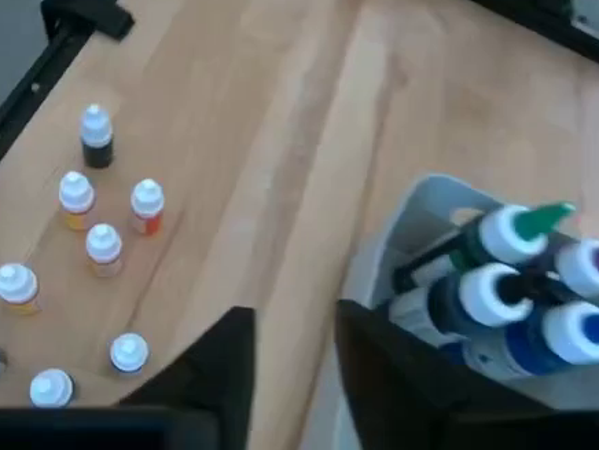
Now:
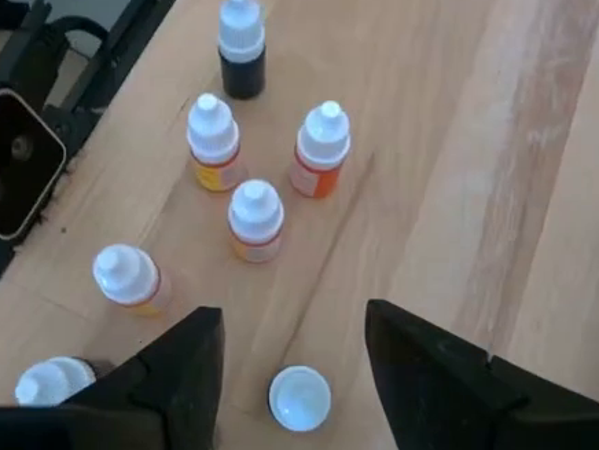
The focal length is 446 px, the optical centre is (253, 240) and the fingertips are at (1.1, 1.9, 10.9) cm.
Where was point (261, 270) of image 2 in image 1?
[108, 282]
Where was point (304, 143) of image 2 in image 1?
[135, 202]
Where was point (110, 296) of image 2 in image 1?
[5, 297]
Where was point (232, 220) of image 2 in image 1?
[88, 249]
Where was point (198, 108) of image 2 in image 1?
[67, 180]
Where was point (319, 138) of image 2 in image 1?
[143, 199]
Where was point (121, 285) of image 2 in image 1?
[15, 288]
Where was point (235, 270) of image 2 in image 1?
[90, 282]
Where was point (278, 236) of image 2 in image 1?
[118, 259]
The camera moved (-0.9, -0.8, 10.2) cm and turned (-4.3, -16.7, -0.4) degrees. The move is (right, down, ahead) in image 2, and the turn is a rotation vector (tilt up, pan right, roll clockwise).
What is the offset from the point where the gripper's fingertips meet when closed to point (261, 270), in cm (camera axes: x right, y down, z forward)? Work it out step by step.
Match in image 1: (108, 282)
Lens distortion: small
With the camera's turn undone = (108, 282) rotated by (4.3, 16.7, 0.4) degrees = (243, 246)
Parallax in y = 246 - 270 = -24 px
Pixels from centre = 246 - 240 = 6 px
Depth = (focal length * move down - pixels from centre * move ahead) / parallax = (446 * (-0.8) - 6 * 10.2) / (-24) = (-356.8 - 61.2) / (-24) = -418 / (-24) = 17.4 cm
Right of the camera = (x - centre x) * depth / focal length = (261 - 253) * 17.4 / 446 = 0.3 cm
Down from the camera = (y - centre y) * depth / focal length = (270 - 240) * 17.4 / 446 = 1.2 cm
Offset = (right, down, depth) - fingertips = (0.3, 1.2, 17.4) - (1.1, 1.9, 10.9) = (-0.8, -0.7, 6.5) cm
Would the fingertips close on that exact spot? no
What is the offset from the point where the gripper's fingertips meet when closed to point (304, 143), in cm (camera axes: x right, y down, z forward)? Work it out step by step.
Match in image 1: (135, 202)
Lens distortion: small
With the camera's turn undone = (135, 202) rotated by (4.3, 16.7, 0.4) degrees = (268, 169)
Parallax in x = 268 - 304 = -36 px
Pixels from centre = 268 - 253 = 15 px
Depth = (focal length * move right - pixels from centre * move ahead) / parallax = (446 * (-0.9) - 15 * 10.2) / (-36) = (-401.4 - 153) / (-36) = -554.4 / (-36) = 15.4 cm
Right of the camera = (x - centre x) * depth / focal length = (304 - 253) * 15.4 / 446 = 1.8 cm
Down from the camera = (y - centre y) * depth / focal length = (143 - 240) * 15.4 / 446 = -3.3 cm
Offset = (right, down, depth) - fingertips = (1.8, -3.3, 15.4) - (1.1, 1.9, 10.9) = (0.7, -5.2, 4.5) cm
Would the fingertips close on that exact spot? no
